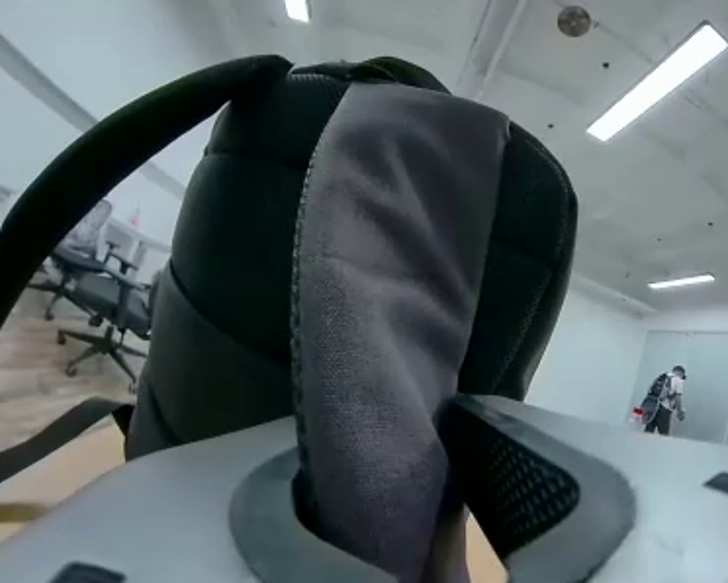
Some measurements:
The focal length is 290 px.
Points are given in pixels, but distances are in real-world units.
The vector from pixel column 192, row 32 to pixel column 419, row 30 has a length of 241 cm.
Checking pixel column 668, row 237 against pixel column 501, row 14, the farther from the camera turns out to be pixel column 668, row 237.
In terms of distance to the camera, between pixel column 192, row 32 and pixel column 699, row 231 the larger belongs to pixel column 699, row 231.
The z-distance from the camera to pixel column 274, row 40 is 281 cm.
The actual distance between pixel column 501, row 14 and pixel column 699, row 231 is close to 442 cm.
